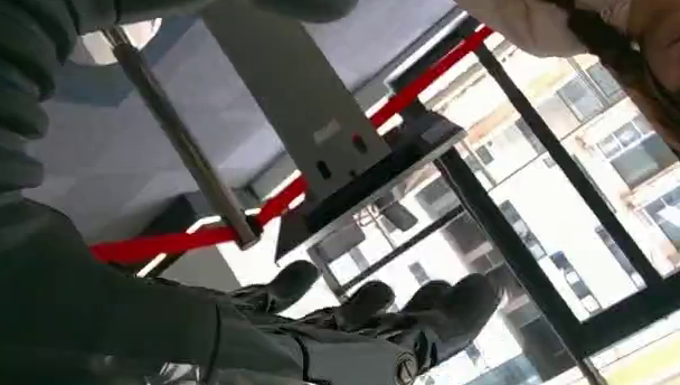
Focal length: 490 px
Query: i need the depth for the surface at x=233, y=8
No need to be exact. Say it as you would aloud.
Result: One hundred twenty centimetres
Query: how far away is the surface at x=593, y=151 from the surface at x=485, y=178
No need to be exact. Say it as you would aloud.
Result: Seventy-two centimetres
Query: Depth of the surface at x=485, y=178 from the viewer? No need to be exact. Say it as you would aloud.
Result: Three hundred thirty-seven centimetres
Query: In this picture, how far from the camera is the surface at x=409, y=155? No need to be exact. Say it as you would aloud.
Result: One hundred four centimetres
